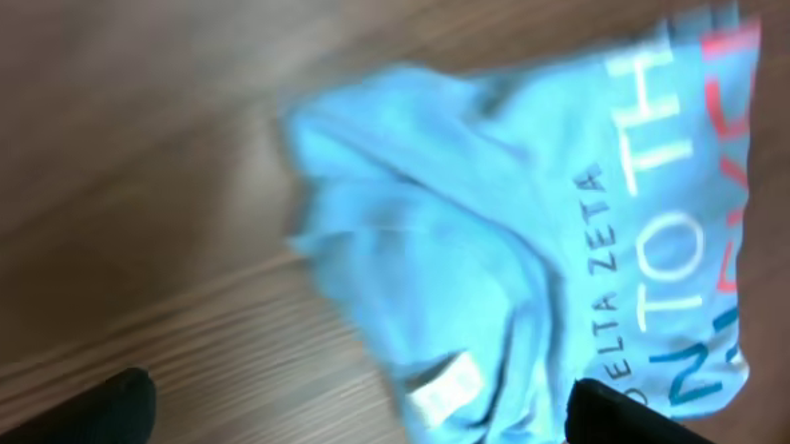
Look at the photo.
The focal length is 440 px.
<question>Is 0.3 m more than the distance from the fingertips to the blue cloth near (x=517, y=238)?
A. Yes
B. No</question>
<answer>A</answer>
